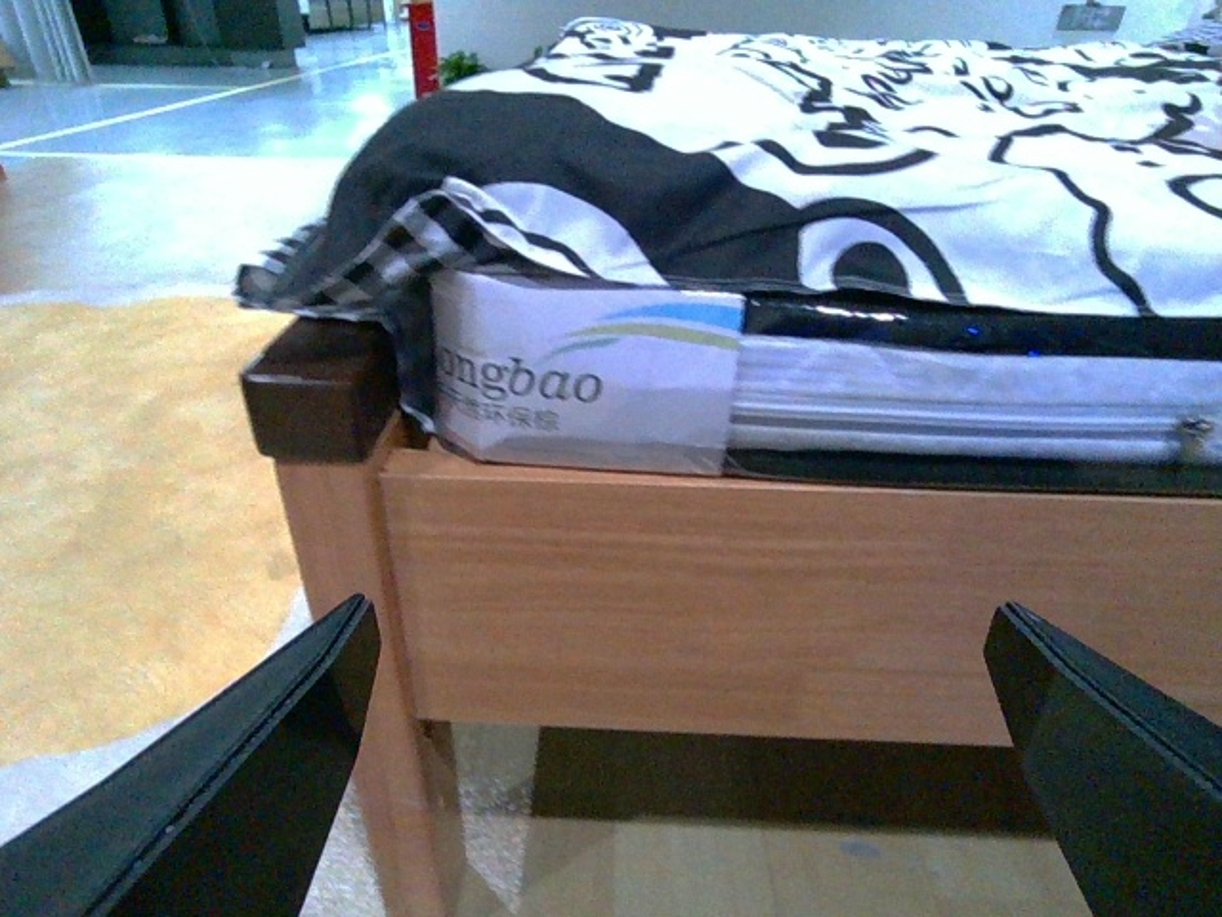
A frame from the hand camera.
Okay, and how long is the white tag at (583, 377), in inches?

About 5.0 inches

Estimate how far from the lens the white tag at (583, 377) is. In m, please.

About 0.308 meters

